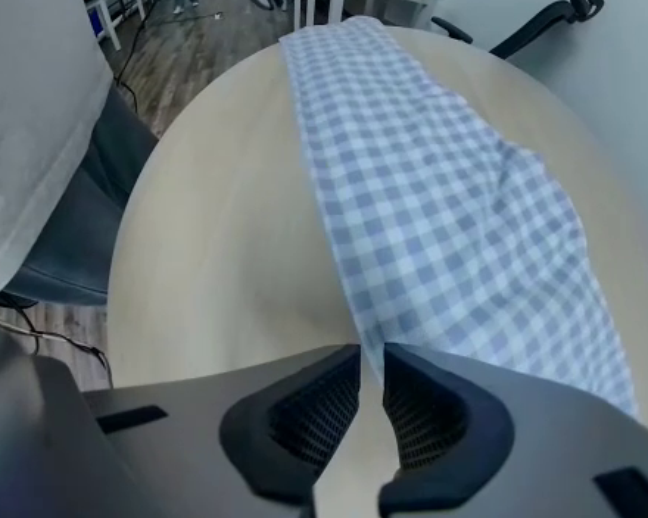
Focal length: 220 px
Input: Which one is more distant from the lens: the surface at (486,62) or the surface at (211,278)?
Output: The surface at (486,62).
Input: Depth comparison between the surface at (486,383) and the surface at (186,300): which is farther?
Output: The surface at (186,300).
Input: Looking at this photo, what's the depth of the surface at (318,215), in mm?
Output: 155 mm.
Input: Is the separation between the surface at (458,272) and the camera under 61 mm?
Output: No.
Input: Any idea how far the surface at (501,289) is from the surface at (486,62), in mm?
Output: 517 mm.
